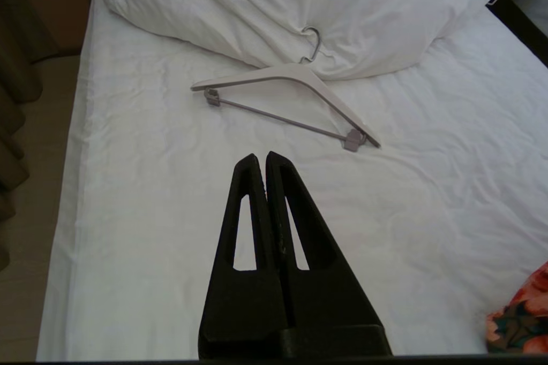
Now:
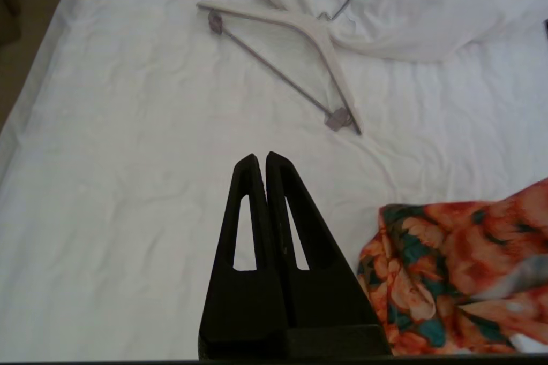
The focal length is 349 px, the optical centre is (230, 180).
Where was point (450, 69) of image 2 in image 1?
[429, 66]
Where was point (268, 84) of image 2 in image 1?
[278, 132]
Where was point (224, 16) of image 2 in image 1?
[218, 89]
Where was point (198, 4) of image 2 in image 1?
[191, 87]
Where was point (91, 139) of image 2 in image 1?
[138, 233]
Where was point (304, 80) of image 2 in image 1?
[308, 118]
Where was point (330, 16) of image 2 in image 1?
[309, 58]
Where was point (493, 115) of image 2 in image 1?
[486, 90]
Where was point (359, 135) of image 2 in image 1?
[378, 147]
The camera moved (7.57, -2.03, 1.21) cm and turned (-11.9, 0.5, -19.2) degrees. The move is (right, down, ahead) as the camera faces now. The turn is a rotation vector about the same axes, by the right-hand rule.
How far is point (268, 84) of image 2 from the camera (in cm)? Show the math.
In image 1: (278, 132)
Lens distortion: small
With the camera's turn undone = (278, 132) rotated by (11.9, -0.5, 19.2) degrees = (303, 76)
Disparity in x = 303 - 268 = 35 px
Pixels from centre = 303 - 230 = 73 px
Depth = (focal length · move right - pixels from centre · move ahead) / disparity = (349 · 7.57 - 73 · 1.21) / 35 = (2641.93 - 88.33) / 35 = 2553.6 / 35 = 73.0 cm
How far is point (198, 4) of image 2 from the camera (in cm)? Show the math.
In image 1: (191, 87)
Lens distortion: small
With the camera's turn undone = (191, 87) rotated by (11.9, -0.5, 19.2) degrees = (233, -4)
Disparity in x = 233 - 198 = 35 px
Pixels from centre = 233 - 230 = 3 px
Depth = (focal length · move right - pixels from centre · move ahead) / disparity = (349 · 7.57 - 3 · 1.21) / 35 = (2641.93 - 3.63) / 35 = 2638.3 / 35 = 75.4 cm
